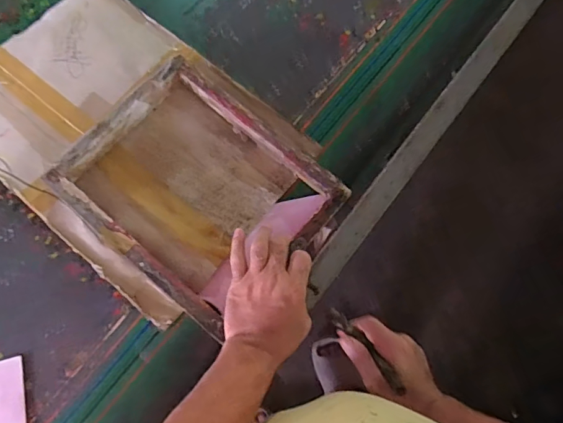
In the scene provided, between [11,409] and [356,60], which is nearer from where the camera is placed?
[11,409]

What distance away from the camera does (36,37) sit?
68.7 centimetres

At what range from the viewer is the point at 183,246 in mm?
607

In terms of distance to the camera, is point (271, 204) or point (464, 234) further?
point (464, 234)

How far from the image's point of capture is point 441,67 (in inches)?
28.45

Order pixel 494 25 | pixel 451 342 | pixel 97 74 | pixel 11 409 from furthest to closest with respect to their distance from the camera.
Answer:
pixel 451 342, pixel 494 25, pixel 97 74, pixel 11 409

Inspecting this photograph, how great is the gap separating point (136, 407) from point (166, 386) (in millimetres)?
42

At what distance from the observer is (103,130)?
603 mm

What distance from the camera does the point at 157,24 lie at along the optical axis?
70.1cm

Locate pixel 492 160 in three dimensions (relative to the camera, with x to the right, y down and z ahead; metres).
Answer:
(0.697, -0.172, 1.543)

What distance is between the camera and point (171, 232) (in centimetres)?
61.3

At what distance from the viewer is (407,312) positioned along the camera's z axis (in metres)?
1.527

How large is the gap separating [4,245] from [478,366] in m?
1.350

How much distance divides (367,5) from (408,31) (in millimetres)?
84

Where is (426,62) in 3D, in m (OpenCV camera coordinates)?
(0.228, -0.237, 0.723)

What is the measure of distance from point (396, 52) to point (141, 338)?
583 millimetres

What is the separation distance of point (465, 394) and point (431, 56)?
3.692ft

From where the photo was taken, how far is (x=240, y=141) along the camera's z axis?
66.0 centimetres

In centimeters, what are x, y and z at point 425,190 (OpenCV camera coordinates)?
(47.2, -7.3, 151.9)

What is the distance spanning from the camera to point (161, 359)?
562 mm

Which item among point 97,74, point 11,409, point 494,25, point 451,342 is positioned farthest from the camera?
point 451,342

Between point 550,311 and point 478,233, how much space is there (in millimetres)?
295

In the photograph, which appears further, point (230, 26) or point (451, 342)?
point (451, 342)
